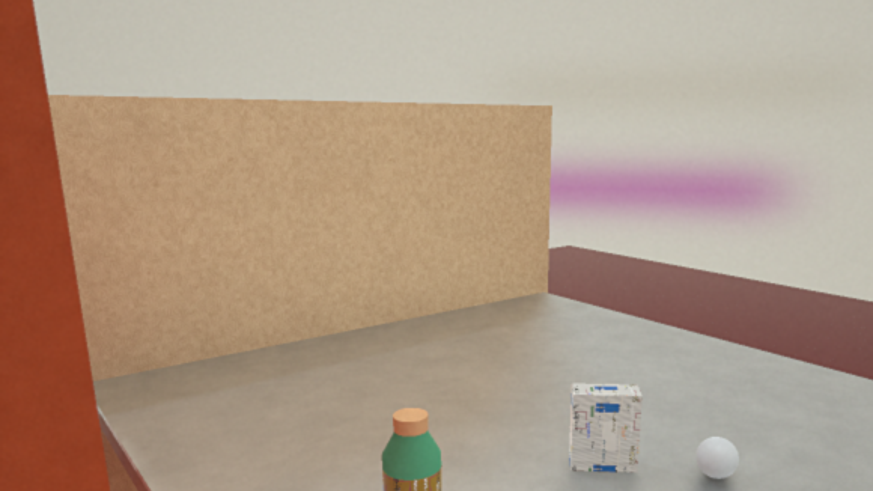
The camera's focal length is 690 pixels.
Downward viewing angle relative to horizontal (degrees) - 10 degrees
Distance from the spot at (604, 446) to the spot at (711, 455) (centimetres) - 10.8 cm
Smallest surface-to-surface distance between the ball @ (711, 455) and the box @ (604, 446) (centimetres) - 6.0 cm
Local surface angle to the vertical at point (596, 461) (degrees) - 0 degrees
